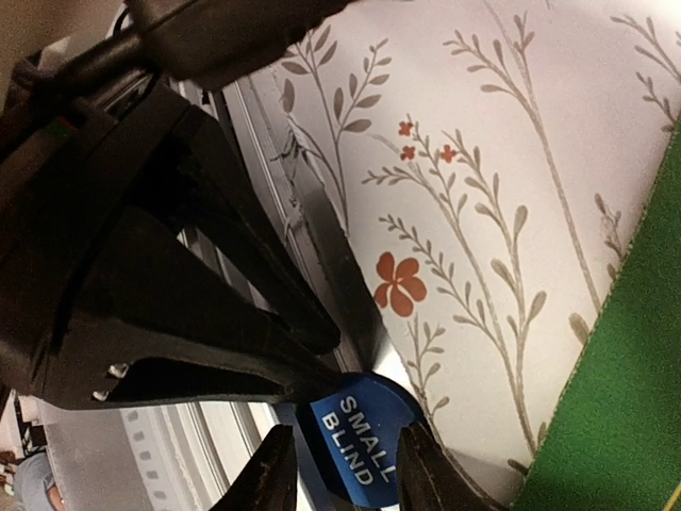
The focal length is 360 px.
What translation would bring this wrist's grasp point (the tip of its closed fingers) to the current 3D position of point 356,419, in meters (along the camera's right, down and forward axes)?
(0.003, -0.001, 0.011)

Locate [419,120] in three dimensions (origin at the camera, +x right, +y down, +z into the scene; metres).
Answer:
(0.019, -0.033, 0.086)

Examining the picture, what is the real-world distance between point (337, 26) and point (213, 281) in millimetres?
93

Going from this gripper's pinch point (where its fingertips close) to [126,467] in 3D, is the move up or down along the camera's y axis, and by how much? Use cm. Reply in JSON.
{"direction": "down", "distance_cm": 8.0}

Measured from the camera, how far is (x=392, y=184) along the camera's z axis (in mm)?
89

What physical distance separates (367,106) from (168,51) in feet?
0.236

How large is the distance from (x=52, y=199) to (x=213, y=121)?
0.155ft

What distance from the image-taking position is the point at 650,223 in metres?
0.053

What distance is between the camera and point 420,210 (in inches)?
3.33

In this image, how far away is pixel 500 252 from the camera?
7.3 cm

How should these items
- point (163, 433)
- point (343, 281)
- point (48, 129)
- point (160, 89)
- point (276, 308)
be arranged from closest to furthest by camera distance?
point (48, 129), point (160, 89), point (276, 308), point (343, 281), point (163, 433)

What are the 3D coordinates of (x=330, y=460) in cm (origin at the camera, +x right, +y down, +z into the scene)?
(-0.4, 6.9, 10.8)

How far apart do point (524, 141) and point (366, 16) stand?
0.065 metres

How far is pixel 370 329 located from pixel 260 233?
4.9 cm

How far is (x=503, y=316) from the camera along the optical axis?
0.236 feet

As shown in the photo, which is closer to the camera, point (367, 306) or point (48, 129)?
point (48, 129)

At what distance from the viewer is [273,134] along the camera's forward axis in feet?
0.469

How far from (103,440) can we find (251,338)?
22.2cm

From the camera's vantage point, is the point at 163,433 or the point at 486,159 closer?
the point at 486,159

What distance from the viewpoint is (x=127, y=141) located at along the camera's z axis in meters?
0.055

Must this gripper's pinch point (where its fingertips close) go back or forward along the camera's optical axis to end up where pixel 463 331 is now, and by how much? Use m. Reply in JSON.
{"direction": "back", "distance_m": 0.017}

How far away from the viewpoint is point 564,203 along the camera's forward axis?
2.61 inches

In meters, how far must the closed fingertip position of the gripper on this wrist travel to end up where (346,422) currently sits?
0.013

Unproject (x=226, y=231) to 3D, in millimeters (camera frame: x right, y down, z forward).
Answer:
(-27, -5, 81)

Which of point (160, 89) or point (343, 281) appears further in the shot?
point (343, 281)

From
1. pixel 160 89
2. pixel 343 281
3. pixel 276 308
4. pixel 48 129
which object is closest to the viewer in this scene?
pixel 48 129

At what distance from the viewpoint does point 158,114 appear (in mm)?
65
